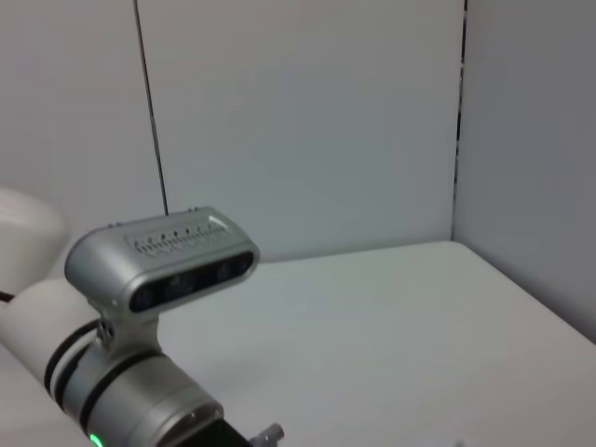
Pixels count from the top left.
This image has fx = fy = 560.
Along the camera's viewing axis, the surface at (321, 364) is 20.4 inches out.
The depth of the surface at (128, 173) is 26.6 inches.
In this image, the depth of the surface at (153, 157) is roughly 26.6 inches.
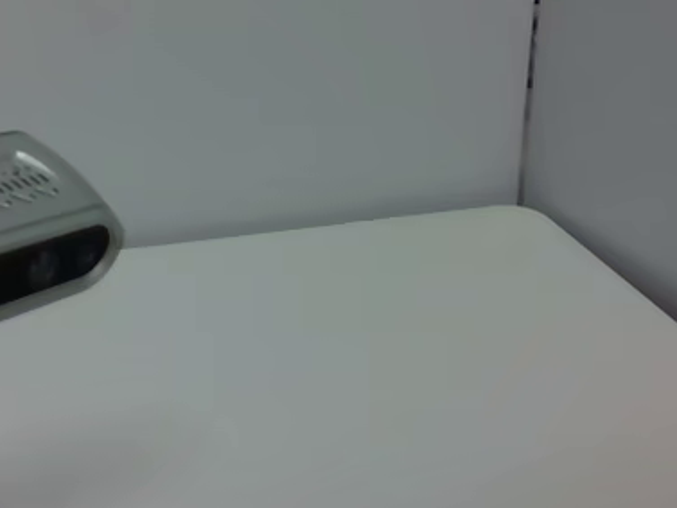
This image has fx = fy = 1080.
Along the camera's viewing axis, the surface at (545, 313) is 24.8 inches out.
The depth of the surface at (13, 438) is 20.1 inches.
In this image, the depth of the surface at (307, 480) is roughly 19.3 inches.
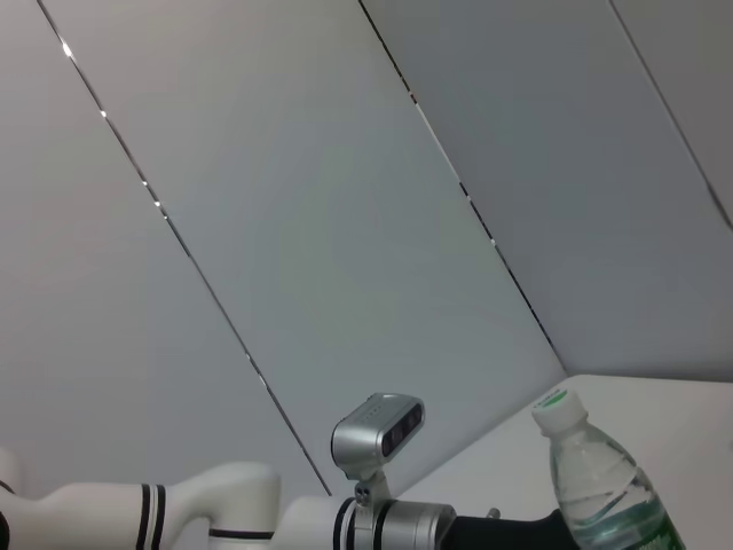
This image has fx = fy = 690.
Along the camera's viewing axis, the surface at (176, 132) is 36.3 inches out.
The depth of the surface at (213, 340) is 35.8 inches.
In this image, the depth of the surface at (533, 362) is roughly 40.8 inches.
